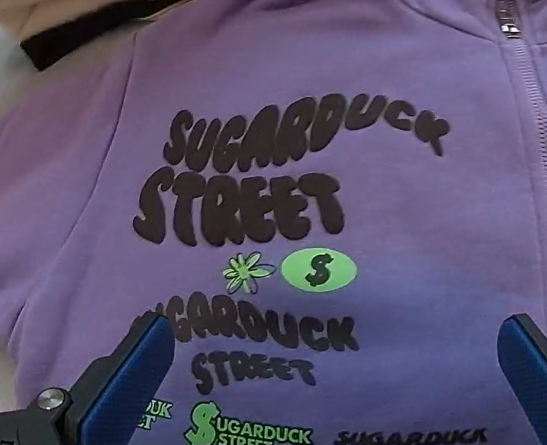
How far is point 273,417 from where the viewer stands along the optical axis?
4.65 inches

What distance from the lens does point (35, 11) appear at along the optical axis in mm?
232

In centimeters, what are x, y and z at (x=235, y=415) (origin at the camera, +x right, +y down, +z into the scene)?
(-1.4, 6.5, 12.1)

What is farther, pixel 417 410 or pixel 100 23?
pixel 100 23

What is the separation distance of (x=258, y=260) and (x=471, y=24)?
15.7 cm

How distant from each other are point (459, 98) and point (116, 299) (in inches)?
6.57

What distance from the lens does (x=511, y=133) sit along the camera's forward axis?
138 mm

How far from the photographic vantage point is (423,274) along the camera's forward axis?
0.414 ft

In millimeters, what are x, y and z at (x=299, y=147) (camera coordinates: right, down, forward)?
(10, -30, 158)

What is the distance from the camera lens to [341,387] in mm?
117

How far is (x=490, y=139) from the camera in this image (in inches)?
5.49

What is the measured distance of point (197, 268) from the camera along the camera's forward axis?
0.482 ft

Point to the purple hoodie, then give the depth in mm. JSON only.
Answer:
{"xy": [396, 170], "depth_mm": 145}

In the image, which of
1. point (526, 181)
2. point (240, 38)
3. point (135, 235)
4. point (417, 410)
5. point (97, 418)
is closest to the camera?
point (97, 418)

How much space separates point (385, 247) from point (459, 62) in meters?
0.099

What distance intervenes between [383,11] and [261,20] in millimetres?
67

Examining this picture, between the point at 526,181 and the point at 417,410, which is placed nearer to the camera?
the point at 417,410

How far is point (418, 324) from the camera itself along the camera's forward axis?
120mm
